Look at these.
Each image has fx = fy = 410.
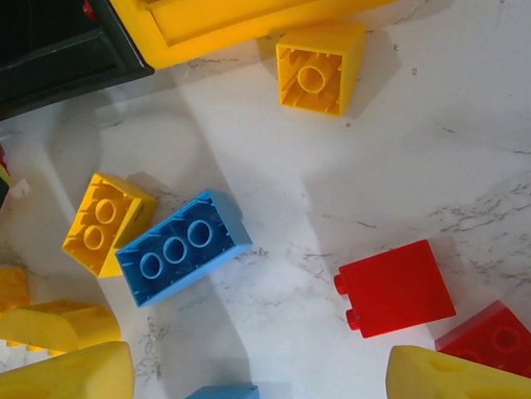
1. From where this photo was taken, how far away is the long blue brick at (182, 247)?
20.6 cm
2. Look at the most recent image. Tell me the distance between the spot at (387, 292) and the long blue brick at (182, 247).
10.0 cm
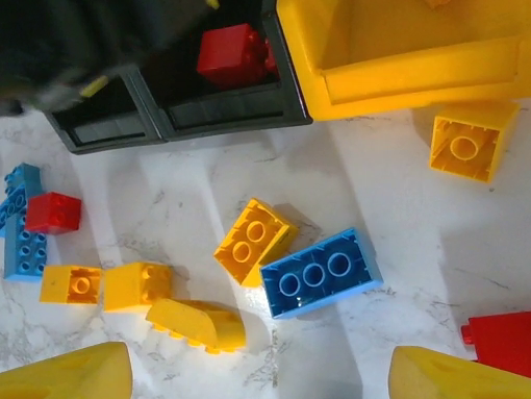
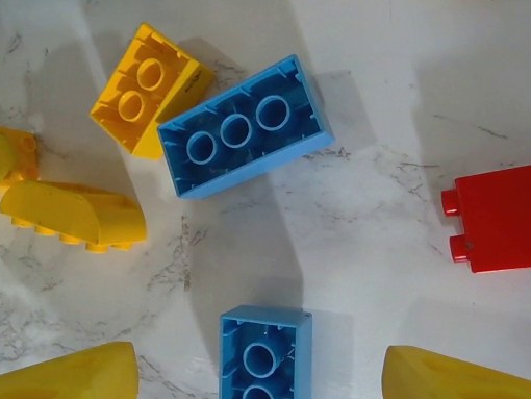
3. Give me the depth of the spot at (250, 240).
17.7 cm
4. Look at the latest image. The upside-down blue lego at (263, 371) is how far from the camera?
15.0 cm
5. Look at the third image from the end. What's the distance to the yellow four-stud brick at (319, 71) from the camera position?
17.9 cm
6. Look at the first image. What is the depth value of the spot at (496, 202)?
17.1 cm
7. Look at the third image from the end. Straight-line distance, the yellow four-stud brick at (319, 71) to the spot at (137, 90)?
11.7 cm
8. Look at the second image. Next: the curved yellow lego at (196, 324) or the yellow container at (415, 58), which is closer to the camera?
the yellow container
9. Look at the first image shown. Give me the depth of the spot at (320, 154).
19.9 cm
